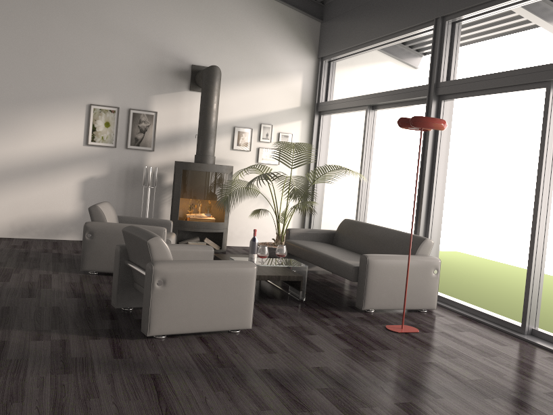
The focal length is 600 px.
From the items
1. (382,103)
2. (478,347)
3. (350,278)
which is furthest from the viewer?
(382,103)

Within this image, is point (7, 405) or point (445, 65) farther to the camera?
point (445, 65)

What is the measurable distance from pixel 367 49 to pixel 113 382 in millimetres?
6273

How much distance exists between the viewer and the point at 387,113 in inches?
395

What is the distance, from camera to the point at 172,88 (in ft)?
28.7

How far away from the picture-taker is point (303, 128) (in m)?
9.54

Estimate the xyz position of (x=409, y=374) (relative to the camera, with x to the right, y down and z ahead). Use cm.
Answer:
(87, 109, 394)

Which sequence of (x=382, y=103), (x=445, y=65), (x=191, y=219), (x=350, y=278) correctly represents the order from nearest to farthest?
(x=350, y=278), (x=445, y=65), (x=382, y=103), (x=191, y=219)

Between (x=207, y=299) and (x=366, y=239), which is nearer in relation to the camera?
(x=207, y=299)

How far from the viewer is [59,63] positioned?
821 cm

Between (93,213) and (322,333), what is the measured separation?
292 cm

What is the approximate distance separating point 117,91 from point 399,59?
4.64 meters

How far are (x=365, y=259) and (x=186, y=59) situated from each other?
4.72 meters

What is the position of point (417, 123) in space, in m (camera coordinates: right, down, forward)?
(1.14, -0.68, 4.79)

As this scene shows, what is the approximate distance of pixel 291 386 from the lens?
3.55 m

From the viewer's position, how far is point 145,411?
9.95ft

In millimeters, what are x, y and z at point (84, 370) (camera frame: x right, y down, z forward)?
(-1113, 944, 3537)

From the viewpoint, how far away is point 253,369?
12.4 feet

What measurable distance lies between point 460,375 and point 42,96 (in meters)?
6.61

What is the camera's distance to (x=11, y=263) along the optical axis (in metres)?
6.48

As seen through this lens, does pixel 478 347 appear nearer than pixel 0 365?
No

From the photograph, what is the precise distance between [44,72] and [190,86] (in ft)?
6.59

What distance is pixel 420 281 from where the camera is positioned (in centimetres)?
573
